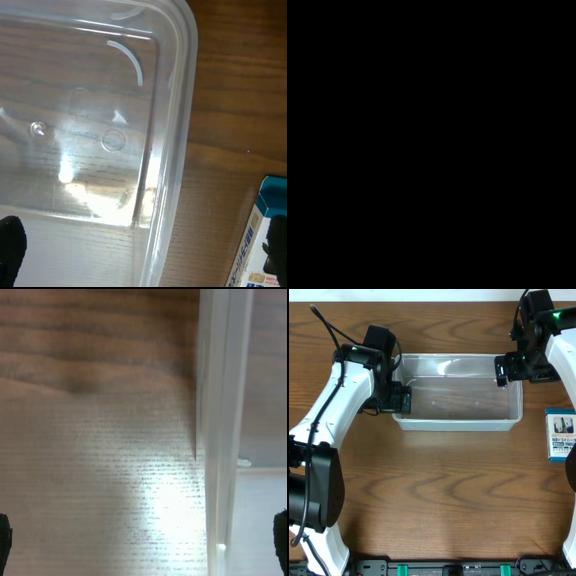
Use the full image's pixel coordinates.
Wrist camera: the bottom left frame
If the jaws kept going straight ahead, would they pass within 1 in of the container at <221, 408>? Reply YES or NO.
NO
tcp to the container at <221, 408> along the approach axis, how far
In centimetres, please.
8.7 cm
